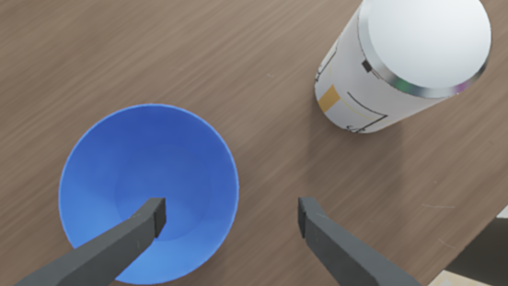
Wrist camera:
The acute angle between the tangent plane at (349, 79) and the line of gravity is 0°.
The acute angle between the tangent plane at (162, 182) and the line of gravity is 90°.
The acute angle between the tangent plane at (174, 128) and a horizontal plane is 58°.
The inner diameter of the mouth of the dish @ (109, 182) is 10.9 centimetres.
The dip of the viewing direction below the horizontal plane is 81°.
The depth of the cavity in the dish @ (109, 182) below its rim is 4.6 centimetres.
